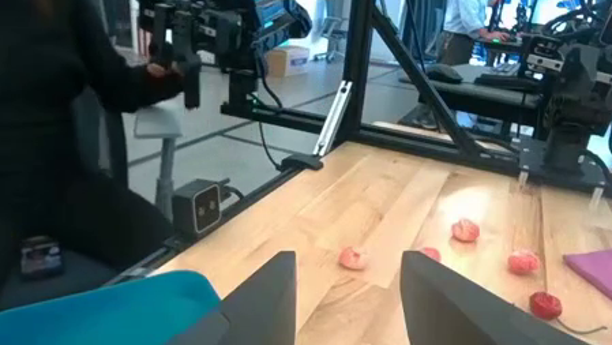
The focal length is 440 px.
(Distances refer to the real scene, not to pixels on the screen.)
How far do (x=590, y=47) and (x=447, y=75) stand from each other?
660 mm

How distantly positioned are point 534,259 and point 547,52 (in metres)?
0.265

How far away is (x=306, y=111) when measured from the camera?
2.902 feet

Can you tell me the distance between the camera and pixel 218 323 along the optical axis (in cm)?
6.7

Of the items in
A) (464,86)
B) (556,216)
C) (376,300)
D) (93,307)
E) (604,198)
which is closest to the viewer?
(93,307)

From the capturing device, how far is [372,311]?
14.66 inches

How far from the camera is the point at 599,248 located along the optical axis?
1.667 ft

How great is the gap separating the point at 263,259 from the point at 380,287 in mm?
117

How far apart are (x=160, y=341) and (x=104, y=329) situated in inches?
1.47

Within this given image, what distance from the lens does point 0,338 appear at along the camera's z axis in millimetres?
239

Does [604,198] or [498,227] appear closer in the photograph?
[498,227]

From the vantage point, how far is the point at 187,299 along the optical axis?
0.300m

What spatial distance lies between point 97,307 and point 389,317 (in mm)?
226

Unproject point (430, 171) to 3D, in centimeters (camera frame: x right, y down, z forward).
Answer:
(20.1, -0.2, 71.0)

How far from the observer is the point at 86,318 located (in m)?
0.268

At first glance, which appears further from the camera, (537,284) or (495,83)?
(495,83)

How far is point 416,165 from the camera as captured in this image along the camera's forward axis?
72.6cm

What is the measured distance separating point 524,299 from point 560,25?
14.50 inches

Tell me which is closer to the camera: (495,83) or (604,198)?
(604,198)

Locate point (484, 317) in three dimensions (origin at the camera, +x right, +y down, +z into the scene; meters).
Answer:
(0.029, 0.023, 0.070)

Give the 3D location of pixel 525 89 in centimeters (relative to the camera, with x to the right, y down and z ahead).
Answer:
(54.9, -20.7, 109.7)

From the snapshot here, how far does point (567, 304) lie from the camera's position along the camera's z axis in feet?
1.315

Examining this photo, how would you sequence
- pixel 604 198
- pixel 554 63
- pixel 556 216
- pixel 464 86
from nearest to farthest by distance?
pixel 554 63, pixel 556 216, pixel 604 198, pixel 464 86
